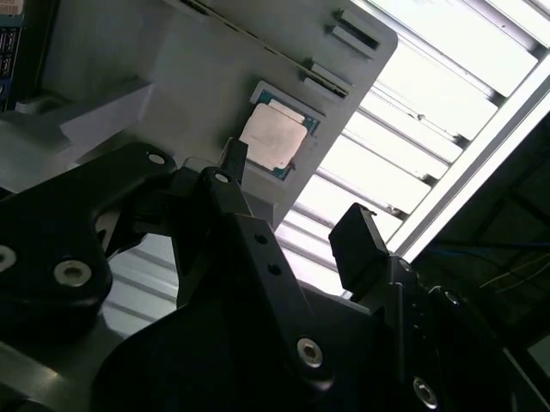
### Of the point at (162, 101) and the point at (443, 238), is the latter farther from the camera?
yep

